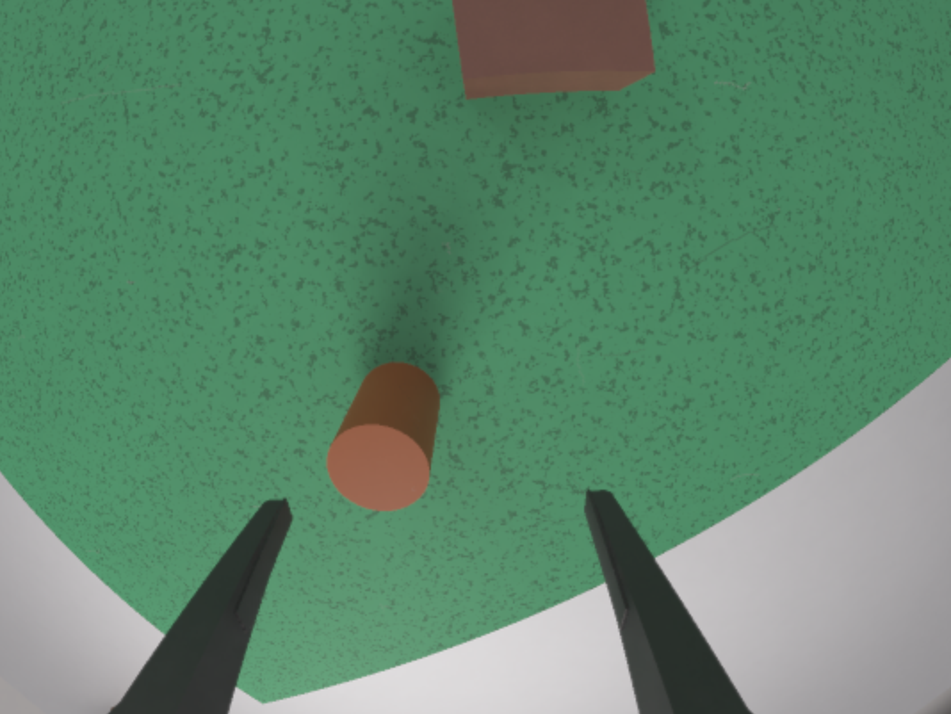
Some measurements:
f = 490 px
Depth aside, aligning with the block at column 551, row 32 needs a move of twenty-nine millimetres to the right and one hundred eight millimetres up.
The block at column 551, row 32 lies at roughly ninety-four millimetres from the camera.
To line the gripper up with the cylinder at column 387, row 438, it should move fourteen millimetres to the left and one millimetre up.
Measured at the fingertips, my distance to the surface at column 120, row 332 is one hundred fifty-nine millimetres.
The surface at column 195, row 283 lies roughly one hundred twenty-six millimetres from the fingertips.
